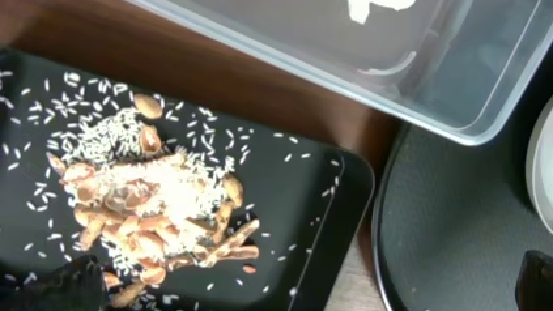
What's the additional depth of the spot at 466,290 compared with the spot at 247,228? Report lengths in cm. -> Approx. 5.7 centimeters.
Can you tell how far the spot at 323,192 is from the camera? Report lengths in cm. -> Approx. 33.8 centimeters.
Quick check: how far is the spot at 484,250 from the spot at 364,162? Report lengths in cm. -> Approx. 16.6 centimeters.
how much deeper in the frame is the spot at 445,225 than the spot at 364,162
Report lengths in cm. -> Approx. 5.6 centimeters.
how far away is the spot at 182,169 from the spot at 247,228
Report lengths in cm. -> Approx. 6.8 centimeters.
